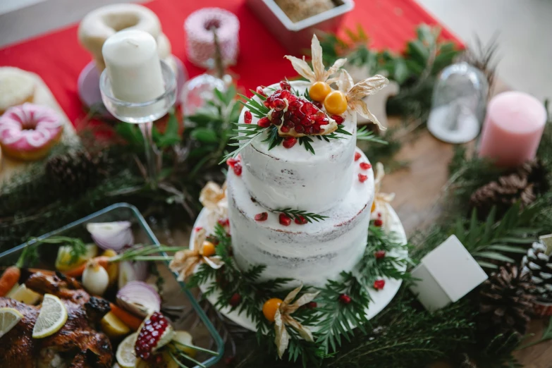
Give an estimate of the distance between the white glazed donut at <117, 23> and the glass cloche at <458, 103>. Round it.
~0.51 m
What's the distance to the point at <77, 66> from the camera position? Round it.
~1.38 m
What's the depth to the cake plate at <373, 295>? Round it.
~1.06 m
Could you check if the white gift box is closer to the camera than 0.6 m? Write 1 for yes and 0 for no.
0
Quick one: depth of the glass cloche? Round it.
~1.33 m
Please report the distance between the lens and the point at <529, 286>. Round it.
~1.06 m
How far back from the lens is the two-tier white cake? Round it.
~0.94 m
